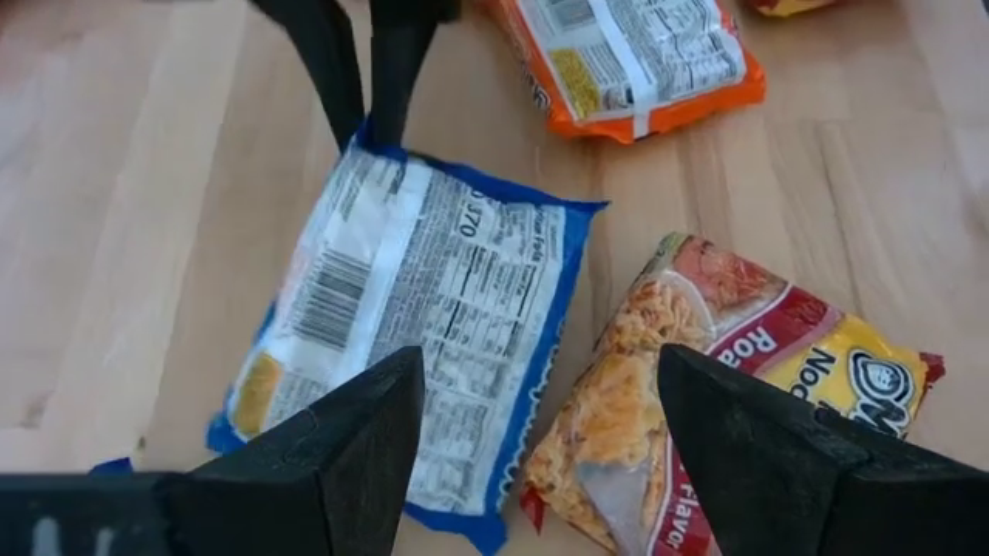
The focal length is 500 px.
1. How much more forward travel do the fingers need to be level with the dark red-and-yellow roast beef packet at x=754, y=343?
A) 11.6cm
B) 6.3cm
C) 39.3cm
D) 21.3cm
B
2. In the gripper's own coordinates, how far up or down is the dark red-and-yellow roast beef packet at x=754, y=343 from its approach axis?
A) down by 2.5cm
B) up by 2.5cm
A
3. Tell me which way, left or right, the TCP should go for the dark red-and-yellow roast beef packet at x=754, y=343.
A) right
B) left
A
